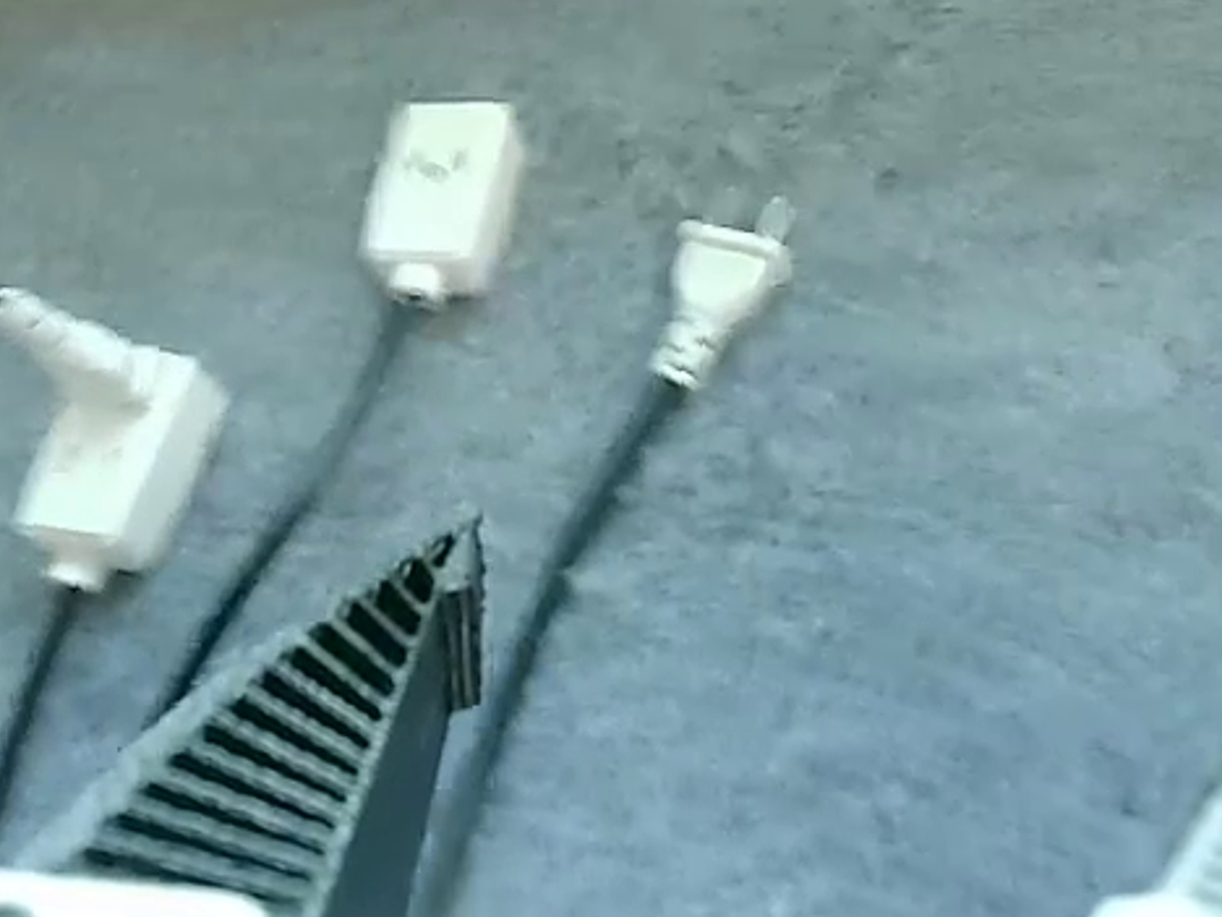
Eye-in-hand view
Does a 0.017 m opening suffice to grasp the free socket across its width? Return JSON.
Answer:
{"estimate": false}
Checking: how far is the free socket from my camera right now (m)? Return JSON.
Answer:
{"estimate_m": 0.278}
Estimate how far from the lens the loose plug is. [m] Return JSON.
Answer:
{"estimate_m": 0.258}
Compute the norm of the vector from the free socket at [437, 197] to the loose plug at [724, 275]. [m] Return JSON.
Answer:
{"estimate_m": 0.071}
